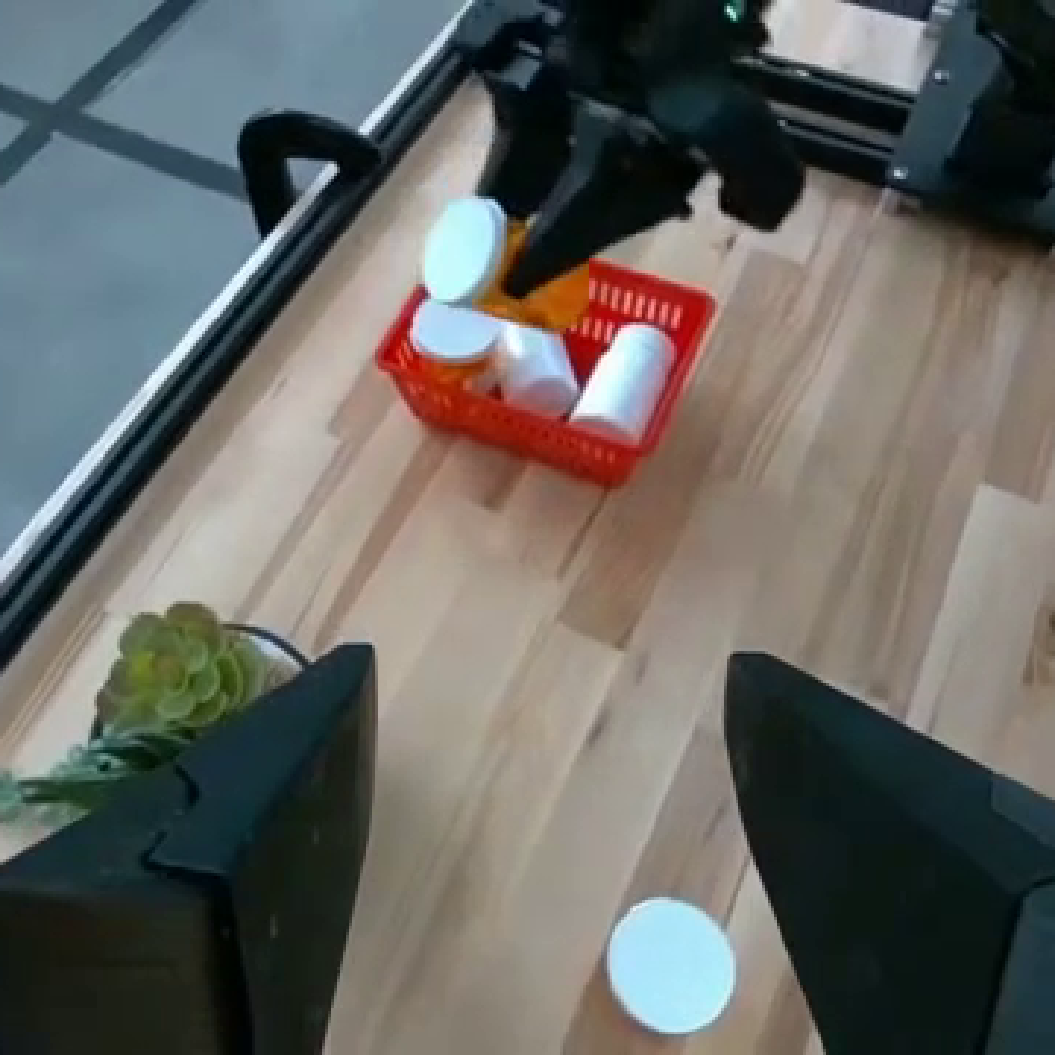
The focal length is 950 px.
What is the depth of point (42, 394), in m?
1.636
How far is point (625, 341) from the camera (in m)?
0.506
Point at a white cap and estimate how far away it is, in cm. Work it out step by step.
Pixel: (461, 259)
Edges: (454, 299), (474, 198)
Size in pixels = √((474 − 454)² + (299 − 198)²) = 103 px
True size ≈ 4.3 cm
Distance from the camera = focal length × true size / size in pixels = 950 × 4.3 / 103 = 39.7 cm
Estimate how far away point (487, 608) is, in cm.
48.1
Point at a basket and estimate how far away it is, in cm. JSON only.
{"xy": [631, 297], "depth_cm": 51.8}
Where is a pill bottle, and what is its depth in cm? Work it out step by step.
Pixel: (455, 335)
Edges: (412, 334), (500, 356)
Size in pixels = √((500 − 412)² + (356 − 334)²) = 91 px
True size ≈ 4.6 cm
Distance from the camera = focal length × true size / size in pixels = 950 × 4.6 / 91 = 48.0 cm
